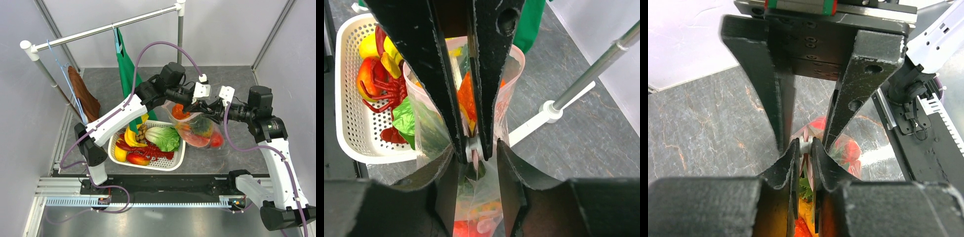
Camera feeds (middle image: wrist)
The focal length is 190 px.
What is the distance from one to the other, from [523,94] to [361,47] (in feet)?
1.403

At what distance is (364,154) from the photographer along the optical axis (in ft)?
1.133

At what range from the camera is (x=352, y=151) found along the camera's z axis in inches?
12.90

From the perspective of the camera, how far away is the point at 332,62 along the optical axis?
47.6 cm

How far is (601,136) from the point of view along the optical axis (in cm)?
53.8

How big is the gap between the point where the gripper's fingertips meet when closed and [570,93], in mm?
353

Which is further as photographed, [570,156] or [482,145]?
[570,156]

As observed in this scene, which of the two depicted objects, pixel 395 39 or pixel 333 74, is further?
pixel 333 74

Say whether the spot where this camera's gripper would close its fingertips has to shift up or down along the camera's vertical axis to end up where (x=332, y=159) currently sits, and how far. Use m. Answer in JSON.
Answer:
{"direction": "down", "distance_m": 0.063}

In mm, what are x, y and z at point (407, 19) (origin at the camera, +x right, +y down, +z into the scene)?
(-24, -33, 63)

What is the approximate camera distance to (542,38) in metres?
0.643

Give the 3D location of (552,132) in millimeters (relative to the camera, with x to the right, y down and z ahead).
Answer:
(190, 36, 515)

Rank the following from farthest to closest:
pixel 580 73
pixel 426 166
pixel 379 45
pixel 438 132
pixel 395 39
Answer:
pixel 580 73 → pixel 379 45 → pixel 438 132 → pixel 426 166 → pixel 395 39

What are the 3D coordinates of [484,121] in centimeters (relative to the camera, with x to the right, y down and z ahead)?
(0.2, 0.1, 9.7)

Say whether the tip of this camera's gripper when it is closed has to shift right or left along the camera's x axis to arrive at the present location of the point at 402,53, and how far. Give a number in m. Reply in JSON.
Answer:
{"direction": "left", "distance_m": 0.027}

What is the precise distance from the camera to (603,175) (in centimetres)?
49.4

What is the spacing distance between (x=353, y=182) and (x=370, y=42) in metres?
0.524

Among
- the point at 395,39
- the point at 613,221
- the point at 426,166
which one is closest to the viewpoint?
the point at 613,221

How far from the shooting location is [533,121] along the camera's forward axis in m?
0.494

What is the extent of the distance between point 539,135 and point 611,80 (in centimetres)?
32.2

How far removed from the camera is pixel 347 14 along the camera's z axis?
54.0 centimetres

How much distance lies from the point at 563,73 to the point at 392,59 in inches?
19.22

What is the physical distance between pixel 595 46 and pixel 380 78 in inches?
25.17

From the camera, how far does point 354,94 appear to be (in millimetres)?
412

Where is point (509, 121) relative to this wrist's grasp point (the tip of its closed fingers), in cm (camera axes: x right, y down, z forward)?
(7.6, -1.4, 35.5)

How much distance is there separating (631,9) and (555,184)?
651 mm
